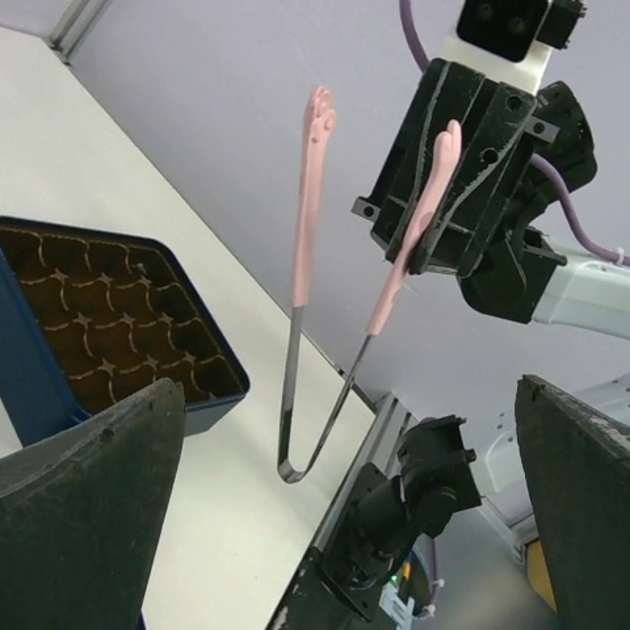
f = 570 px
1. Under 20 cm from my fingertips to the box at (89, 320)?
no
